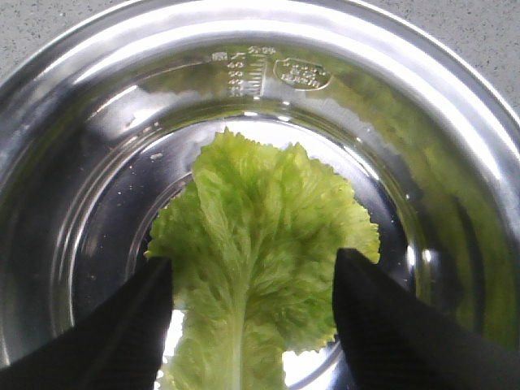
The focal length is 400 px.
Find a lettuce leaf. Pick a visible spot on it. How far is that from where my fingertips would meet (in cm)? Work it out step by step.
Where the fingertips would meet: at (251, 279), depth ≈ 12.0 cm
Lettuce leaf: at (252, 235), depth ≈ 20.7 cm
Ahead = object depth − fingertip depth = 20.7 − 12.0 = 8.7 cm
Right of the fingertips ≈ 0.1 cm
Down from the fingertips ≈ -0.1 cm
Total distance = √(ahead² + right² + down²) = √(8.7² + 0.1² + (-0.1)²) = 8.7 cm
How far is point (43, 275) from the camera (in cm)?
20.0
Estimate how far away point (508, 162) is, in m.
0.164
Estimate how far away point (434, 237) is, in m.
0.186
